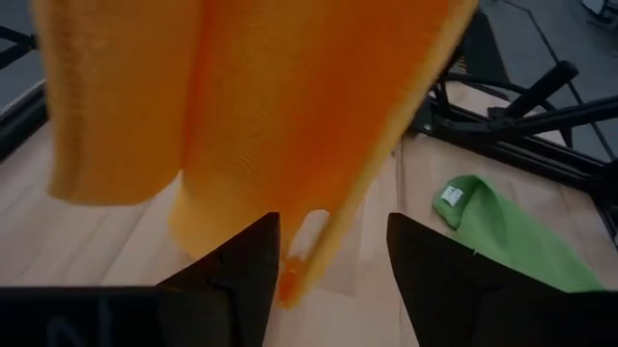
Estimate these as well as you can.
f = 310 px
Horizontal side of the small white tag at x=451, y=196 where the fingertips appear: left
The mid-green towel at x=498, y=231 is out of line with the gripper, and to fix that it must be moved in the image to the left.
